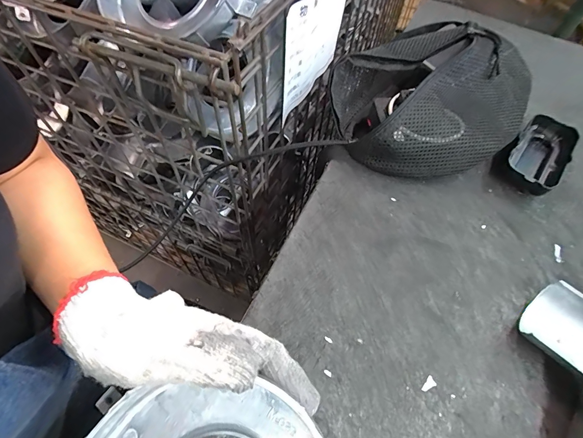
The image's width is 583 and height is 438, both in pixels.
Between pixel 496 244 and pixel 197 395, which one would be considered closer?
pixel 197 395

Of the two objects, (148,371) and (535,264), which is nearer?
(148,371)

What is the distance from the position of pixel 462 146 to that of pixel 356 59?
0.470 ft

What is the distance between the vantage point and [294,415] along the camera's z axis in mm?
205

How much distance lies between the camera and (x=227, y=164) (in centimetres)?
41.4

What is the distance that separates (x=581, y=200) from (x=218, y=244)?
54.3 cm

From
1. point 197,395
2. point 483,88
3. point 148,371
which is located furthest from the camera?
point 483,88

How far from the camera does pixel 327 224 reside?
12.28 inches

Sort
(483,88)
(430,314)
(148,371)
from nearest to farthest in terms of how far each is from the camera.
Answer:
(148,371) < (430,314) < (483,88)

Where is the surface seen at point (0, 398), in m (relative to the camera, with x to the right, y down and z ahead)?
(-0.149, 0.092, 0.167)

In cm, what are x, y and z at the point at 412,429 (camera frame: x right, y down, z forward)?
(8.7, 15.1, 23.4)

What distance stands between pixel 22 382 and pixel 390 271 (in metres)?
0.267

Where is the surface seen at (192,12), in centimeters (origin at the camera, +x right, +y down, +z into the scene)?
(-10.0, -20.7, 32.6)

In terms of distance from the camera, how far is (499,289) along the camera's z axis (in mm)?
289

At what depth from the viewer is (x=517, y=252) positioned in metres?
0.310

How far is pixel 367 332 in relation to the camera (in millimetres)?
265

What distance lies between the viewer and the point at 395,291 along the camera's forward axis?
11.19 inches

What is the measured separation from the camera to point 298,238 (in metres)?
0.301

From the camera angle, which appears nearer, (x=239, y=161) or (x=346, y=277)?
(x=346, y=277)

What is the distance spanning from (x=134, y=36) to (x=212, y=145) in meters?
0.149

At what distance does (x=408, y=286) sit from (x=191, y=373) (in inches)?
7.72

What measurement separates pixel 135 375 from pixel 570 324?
0.324 metres

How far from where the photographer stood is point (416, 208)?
330 millimetres
